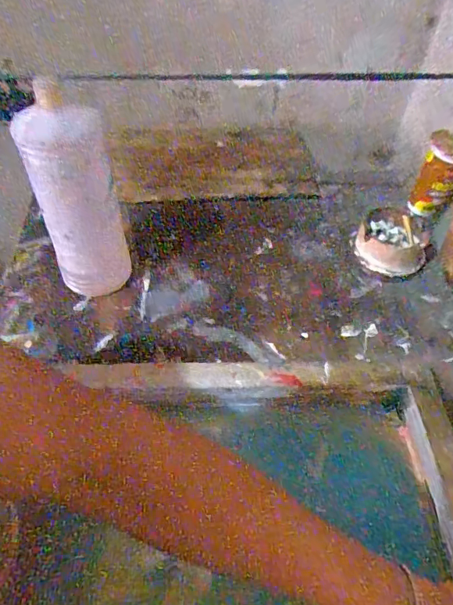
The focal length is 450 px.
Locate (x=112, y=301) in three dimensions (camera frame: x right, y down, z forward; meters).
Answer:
(-0.137, -0.001, 0.545)

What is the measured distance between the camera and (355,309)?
1.799ft

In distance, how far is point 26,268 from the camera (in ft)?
1.907

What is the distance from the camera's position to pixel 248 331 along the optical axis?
0.524m

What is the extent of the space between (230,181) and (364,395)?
0.421 m

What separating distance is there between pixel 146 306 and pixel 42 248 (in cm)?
17.1

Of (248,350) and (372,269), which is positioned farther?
(372,269)

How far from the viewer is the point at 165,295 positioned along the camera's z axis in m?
0.548

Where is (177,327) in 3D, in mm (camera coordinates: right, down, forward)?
(-57, 29, 527)

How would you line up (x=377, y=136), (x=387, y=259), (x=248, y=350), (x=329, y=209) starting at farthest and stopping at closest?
(x=377, y=136) > (x=329, y=209) > (x=387, y=259) > (x=248, y=350)

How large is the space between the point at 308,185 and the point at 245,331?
0.285 metres

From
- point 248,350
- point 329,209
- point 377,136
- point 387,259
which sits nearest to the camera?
point 248,350

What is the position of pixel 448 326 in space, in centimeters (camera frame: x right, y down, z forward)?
(26.3, 2.8, 53.8)

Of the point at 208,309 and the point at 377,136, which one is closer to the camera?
the point at 208,309

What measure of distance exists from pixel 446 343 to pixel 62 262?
452mm

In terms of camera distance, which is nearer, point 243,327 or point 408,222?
point 243,327

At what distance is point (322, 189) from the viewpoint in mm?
680

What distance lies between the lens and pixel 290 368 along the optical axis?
0.452m

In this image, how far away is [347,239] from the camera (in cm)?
61.3

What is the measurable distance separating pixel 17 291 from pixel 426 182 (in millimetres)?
548

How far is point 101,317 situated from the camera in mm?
537

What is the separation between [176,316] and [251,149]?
41.3cm

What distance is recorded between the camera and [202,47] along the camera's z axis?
0.380 metres
